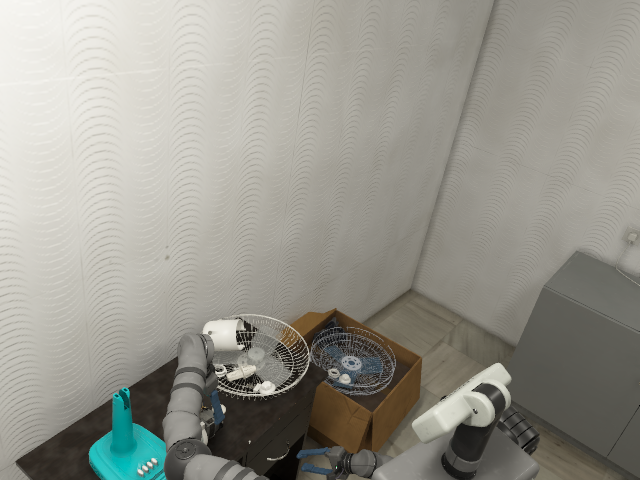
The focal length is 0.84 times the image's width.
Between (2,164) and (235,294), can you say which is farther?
(235,294)

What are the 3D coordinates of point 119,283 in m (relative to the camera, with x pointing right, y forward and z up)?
(-0.644, 1.744, -0.140)

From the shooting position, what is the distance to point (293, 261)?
8.234ft

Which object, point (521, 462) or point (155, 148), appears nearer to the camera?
point (521, 462)

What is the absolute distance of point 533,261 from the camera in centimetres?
325.4

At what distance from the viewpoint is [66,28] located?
127.3 cm

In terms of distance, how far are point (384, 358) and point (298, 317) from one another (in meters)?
0.490

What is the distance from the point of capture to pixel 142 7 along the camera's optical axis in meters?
1.396

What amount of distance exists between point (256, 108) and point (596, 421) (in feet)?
7.378

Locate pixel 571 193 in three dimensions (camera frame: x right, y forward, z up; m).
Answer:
(1.387, 2.994, 0.256)

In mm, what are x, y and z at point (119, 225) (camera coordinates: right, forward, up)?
(-607, 1643, 44)

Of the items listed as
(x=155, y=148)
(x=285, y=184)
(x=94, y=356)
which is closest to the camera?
(x=155, y=148)

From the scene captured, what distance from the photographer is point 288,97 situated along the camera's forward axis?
1986 mm

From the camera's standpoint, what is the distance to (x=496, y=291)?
3.474 meters

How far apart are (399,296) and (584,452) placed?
1.460 m

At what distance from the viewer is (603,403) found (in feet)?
8.684

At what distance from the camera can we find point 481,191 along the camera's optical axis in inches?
131.09

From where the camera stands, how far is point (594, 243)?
117.99 inches

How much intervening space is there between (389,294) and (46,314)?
95.43 inches

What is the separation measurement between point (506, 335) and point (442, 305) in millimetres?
468

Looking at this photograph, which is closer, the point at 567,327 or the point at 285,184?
the point at 285,184

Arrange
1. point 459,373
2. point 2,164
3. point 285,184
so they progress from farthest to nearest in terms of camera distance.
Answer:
point 459,373 > point 285,184 > point 2,164

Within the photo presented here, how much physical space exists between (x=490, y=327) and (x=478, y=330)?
8.0 cm
